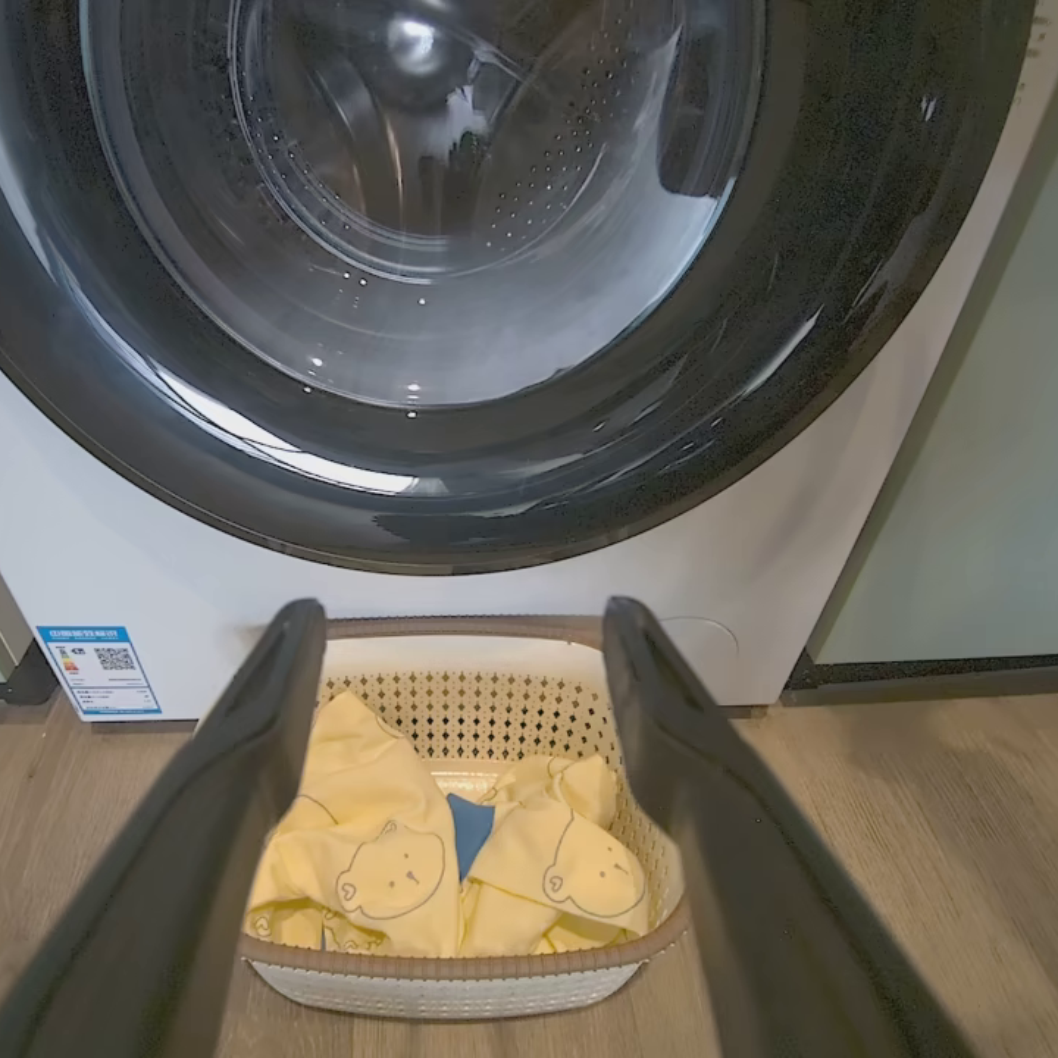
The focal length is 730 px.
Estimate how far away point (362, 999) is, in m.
0.417
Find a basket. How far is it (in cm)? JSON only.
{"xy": [485, 685], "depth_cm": 56.5}
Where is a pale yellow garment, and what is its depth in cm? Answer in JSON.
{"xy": [557, 879], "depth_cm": 44.6}
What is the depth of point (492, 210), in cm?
37.6
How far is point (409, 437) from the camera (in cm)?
41.0
